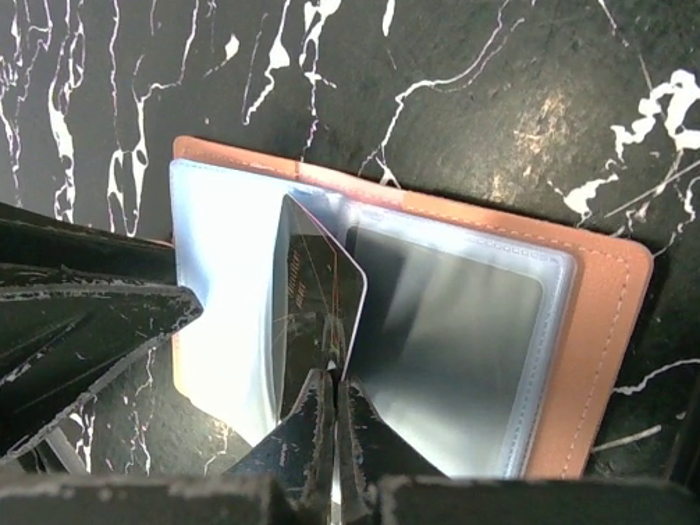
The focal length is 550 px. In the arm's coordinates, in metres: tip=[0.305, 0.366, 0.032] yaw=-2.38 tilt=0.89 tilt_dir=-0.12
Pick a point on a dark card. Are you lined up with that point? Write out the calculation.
Dark card: pixel (319, 286)
Spot straight below the gripper: (371, 375)
Gap right in the picture ≈ -0.012 m
Gap up in the picture ≈ 0.027 m
Picture right, in the arm's axes = (cos(yaw), sin(yaw)) = (cos(-2.38), sin(-2.38)) = (-0.724, -0.690)
Picture up, in the arm's axes = (-sin(yaw), cos(yaw)) = (0.690, -0.724)
Move = gap right × picture right + gap up × picture up = -0.012 × (-0.724, -0.690) + 0.027 × (0.690, -0.724) = (0.027, -0.011) m
Target = tip + move = (0.305, 0.366) + (0.027, -0.011) = (0.332, 0.355) m
Length of the move = √(0.027² + (-0.011)²) = 0.029 m
Lined up (within 0.02 m)? 0.029 ≥ 0.02, so no
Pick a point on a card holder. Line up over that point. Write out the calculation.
Card holder: pixel (613, 268)
Spot straight below the gripper: (371, 375)
Gap right in the picture ≈ 0.062 m
Gap up in the picture ≈ 0.036 m
Picture right, in the arm's axes = (cos(yaw), sin(yaw)) = (cos(-2.38), sin(-2.38)) = (-0.724, -0.690)
Picture up, in the arm's axes = (-sin(yaw), cos(yaw)) = (0.690, -0.724)
Move = gap right × picture right + gap up × picture up = 0.062 × (-0.724, -0.690) + 0.036 × (0.690, -0.724) = (-0.020, -0.069) m
Target = tip + move = (0.305, 0.366) + (-0.020, -0.069) = (0.285, 0.297) m
Length of the move = √((-0.020)² + (-0.069)²) = 0.072 m
Already lined up (within 0.02 m)? 0.072 ≥ 0.02, so no
